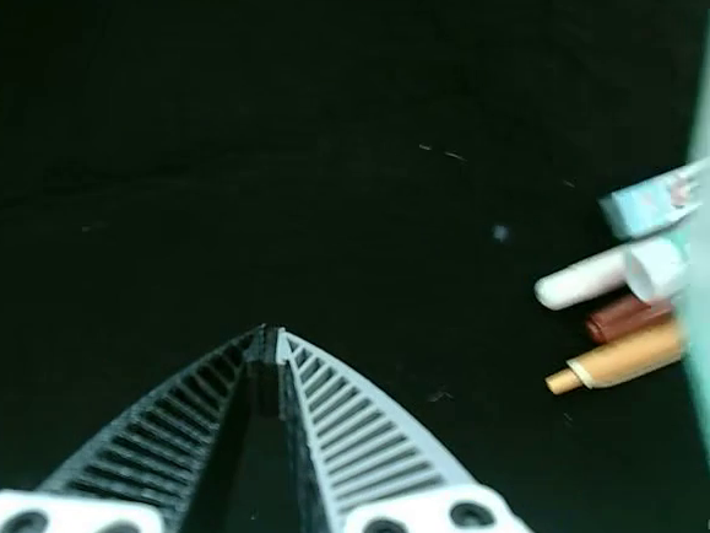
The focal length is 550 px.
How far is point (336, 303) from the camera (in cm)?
23.5
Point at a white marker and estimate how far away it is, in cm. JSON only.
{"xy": [594, 278], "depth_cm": 20.9}
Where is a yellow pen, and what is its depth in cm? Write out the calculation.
Pixel: (619, 356)
Edge pixels: (608, 344), (623, 383)
Apparent span = √((623 - 608)² + (383 - 344)²) = 42 px
Actual span ≈ 1.5 cm
Distance from the camera = focal length · actual span / apparent span = 550 · 1.5 / 42 = 19.6 cm
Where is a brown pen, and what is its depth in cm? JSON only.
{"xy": [629, 318], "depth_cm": 20.5}
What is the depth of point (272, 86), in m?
0.255
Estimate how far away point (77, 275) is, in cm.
26.5
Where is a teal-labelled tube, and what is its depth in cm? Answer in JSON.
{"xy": [652, 199], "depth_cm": 20.7}
